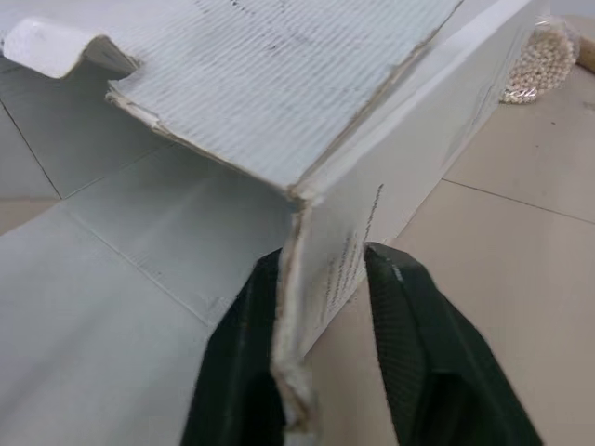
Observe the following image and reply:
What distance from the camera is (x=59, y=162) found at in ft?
0.587

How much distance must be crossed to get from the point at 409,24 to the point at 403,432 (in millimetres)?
92

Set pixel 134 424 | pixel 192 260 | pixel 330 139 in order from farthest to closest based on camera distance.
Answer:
pixel 192 260 → pixel 134 424 → pixel 330 139

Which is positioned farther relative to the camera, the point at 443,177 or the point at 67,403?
the point at 443,177

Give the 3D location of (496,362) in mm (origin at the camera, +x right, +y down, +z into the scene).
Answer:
(35, 24, 63)

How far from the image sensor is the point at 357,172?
0.071 metres

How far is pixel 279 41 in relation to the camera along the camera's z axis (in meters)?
0.087

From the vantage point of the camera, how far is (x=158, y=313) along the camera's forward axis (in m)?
0.145

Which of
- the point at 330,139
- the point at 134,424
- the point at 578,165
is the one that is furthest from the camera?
the point at 578,165

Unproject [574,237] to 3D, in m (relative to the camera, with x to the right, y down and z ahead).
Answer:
(0.139, 0.006, 0.179)

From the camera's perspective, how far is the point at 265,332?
0.063 meters

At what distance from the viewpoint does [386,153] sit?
0.261 ft

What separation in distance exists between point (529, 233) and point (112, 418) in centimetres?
19.7

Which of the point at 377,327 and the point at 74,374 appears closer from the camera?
the point at 377,327

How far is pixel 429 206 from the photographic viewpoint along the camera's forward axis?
0.620 feet

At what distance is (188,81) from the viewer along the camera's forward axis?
0.263ft

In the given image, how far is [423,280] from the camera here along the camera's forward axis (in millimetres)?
72

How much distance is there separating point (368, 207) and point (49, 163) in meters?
0.167

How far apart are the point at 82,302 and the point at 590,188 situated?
0.884ft

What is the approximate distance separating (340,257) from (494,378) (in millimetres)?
44

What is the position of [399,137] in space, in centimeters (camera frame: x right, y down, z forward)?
(2.3, -2.0, 8.0)

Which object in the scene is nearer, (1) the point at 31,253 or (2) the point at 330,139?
(2) the point at 330,139

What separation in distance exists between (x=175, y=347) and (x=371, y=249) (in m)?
0.090
